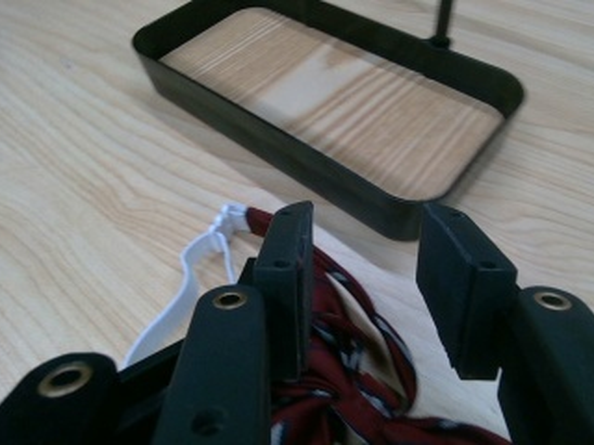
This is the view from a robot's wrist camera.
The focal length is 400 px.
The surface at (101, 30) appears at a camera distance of 301 mm.
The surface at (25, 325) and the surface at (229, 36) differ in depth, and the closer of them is the surface at (25, 325).
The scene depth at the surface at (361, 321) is 158 mm.
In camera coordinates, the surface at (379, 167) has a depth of 189 mm.
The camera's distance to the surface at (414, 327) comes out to 155 mm.
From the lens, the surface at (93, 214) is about 205 mm away.
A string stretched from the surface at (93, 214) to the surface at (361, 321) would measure 139 mm.
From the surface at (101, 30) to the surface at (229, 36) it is 105 mm.
